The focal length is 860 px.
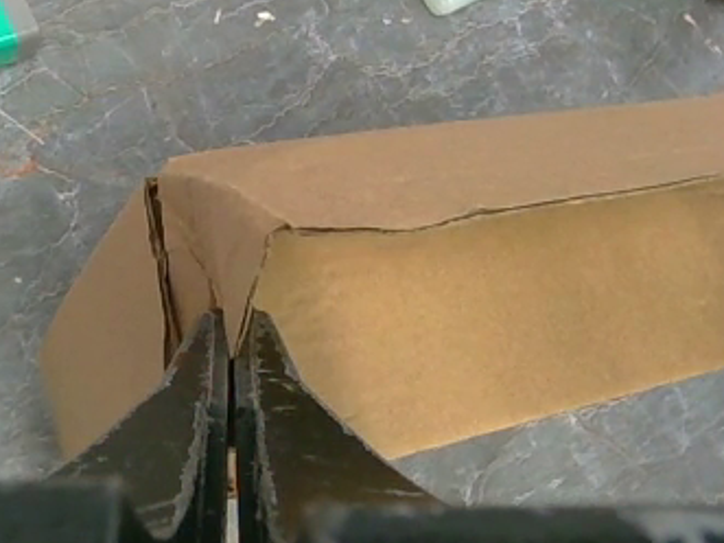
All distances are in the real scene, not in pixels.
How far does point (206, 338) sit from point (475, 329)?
7.2 cm

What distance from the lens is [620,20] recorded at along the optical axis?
49.2 centimetres

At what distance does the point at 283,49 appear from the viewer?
38.9 centimetres

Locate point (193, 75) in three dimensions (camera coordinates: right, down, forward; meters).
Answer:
(-0.074, -0.086, 0.366)

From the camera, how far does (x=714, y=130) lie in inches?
8.07

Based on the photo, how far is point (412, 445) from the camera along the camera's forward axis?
0.567 feet

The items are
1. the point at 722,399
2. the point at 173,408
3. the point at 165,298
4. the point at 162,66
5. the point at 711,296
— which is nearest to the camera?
the point at 173,408

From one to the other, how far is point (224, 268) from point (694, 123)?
122 mm

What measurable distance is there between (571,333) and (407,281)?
0.04m

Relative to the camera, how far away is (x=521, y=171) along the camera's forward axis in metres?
0.17

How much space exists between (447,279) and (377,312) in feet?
0.06

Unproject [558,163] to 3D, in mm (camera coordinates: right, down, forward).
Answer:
(38, -22, 175)

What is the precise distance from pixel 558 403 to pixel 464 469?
200mm

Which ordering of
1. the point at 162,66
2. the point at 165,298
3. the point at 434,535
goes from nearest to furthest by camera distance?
the point at 434,535 → the point at 165,298 → the point at 162,66

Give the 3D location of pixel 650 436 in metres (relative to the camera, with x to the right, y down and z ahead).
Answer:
(0.134, 0.077, 0.430)

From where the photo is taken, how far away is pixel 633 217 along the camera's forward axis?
211 millimetres

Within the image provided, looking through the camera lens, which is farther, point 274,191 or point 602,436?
point 602,436

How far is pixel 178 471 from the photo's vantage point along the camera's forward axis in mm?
82

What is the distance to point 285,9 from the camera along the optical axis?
39.5cm

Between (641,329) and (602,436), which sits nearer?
(641,329)

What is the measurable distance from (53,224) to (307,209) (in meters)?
0.22

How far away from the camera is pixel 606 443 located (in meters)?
0.42

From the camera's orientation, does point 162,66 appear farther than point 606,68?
No
